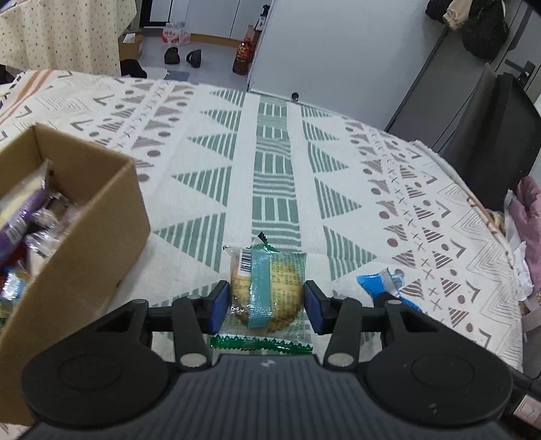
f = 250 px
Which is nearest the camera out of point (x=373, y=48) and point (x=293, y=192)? point (x=293, y=192)
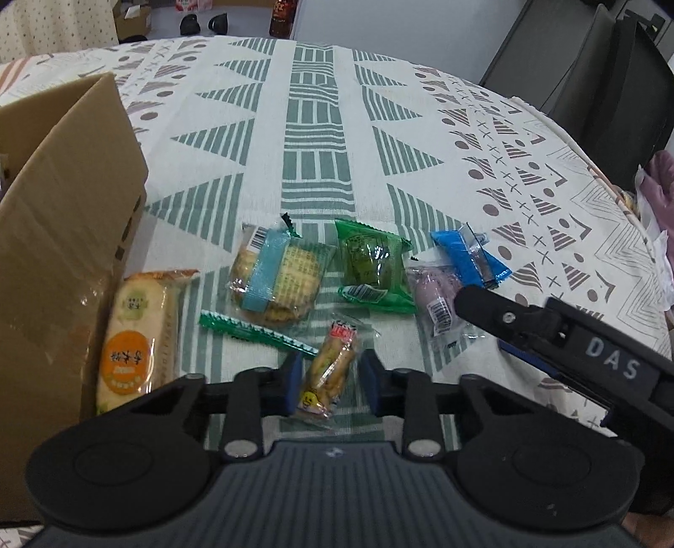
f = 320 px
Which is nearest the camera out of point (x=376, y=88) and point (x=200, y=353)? point (x=200, y=353)
